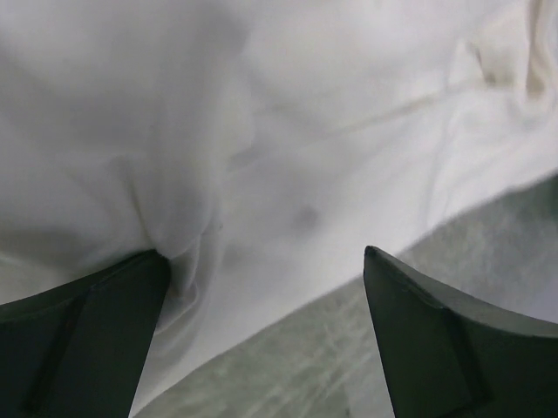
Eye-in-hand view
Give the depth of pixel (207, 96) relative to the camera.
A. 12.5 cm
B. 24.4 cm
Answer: A
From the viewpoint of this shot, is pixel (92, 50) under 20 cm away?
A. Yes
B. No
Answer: A
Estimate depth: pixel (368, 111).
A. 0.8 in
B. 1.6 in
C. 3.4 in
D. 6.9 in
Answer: D
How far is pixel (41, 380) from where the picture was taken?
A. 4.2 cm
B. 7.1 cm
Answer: B
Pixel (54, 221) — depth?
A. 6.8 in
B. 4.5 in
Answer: B
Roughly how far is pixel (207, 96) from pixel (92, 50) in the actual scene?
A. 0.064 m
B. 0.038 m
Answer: B
